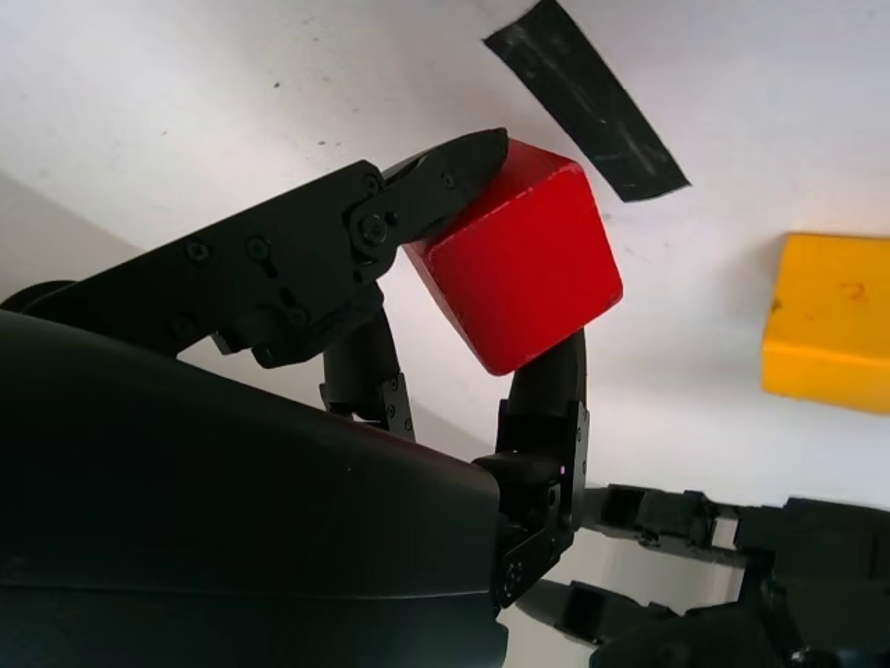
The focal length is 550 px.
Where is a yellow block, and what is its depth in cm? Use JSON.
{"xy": [826, 340], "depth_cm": 17.2}
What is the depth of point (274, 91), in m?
0.25
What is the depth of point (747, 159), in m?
0.17
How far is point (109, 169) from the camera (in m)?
0.46
